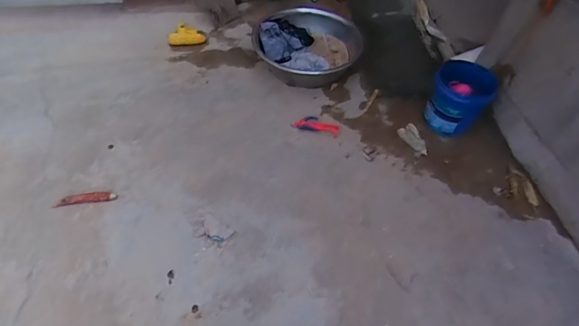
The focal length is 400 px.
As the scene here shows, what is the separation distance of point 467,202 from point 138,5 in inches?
87.30

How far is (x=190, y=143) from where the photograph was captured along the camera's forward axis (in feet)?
6.18

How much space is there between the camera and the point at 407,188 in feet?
5.70

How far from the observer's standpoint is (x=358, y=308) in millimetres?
1391

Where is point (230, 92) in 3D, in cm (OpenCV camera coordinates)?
(-30.6, -36.7, 209.1)

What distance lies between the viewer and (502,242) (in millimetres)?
1627

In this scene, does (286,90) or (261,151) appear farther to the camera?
(286,90)

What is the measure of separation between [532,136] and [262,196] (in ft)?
4.25

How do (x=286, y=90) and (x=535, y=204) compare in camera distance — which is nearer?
(x=535, y=204)

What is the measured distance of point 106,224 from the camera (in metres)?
1.54

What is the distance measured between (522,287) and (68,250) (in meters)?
1.70

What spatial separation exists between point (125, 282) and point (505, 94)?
1.90 meters

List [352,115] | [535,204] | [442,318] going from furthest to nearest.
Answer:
[352,115] → [535,204] → [442,318]

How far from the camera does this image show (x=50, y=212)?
1.56m

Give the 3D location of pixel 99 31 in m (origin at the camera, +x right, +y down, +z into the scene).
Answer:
(-1.150, -0.798, 2.451)

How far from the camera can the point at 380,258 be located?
5.053 feet

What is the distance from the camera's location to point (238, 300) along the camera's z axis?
1.38 meters

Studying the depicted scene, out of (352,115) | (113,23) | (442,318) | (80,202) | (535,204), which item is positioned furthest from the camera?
(113,23)

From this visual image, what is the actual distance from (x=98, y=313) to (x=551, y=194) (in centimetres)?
188.4

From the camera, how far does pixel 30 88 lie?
207.4cm

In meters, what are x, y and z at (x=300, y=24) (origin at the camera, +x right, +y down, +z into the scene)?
(0.068, -0.848, 2.452)

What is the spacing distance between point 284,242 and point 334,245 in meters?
0.19
